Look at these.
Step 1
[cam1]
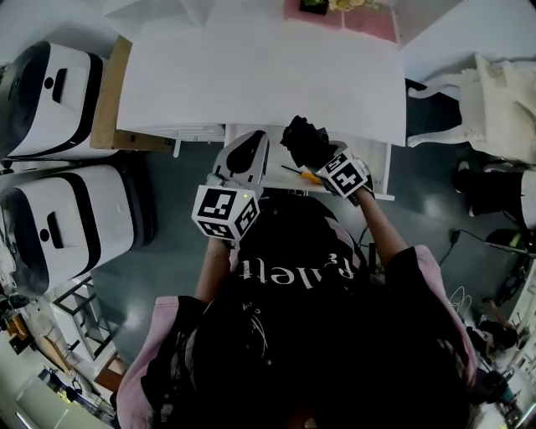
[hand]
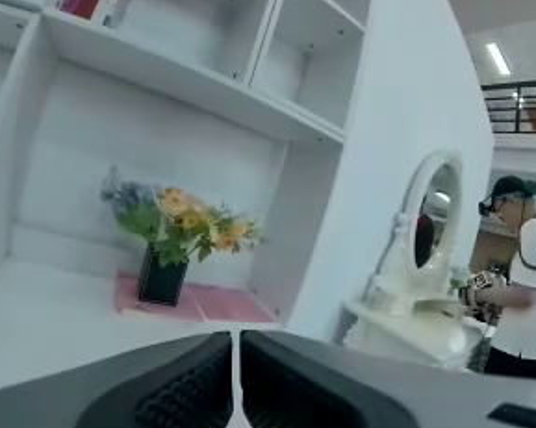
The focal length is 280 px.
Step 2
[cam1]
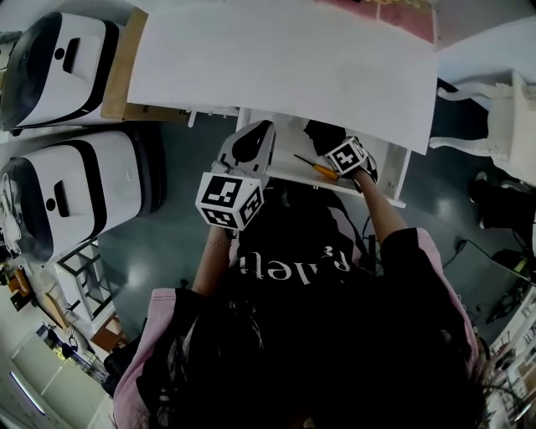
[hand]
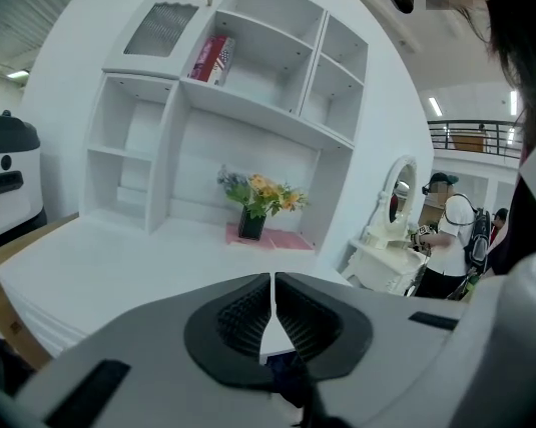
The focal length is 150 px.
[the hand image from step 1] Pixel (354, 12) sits 699mm from the camera.
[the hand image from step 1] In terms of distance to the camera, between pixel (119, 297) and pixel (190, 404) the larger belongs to pixel (119, 297).
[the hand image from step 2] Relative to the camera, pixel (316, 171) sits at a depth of 788mm.
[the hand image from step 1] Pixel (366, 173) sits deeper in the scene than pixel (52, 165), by 579mm.
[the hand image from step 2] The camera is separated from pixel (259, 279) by 98mm.
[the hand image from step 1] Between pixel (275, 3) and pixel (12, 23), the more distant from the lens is pixel (275, 3).
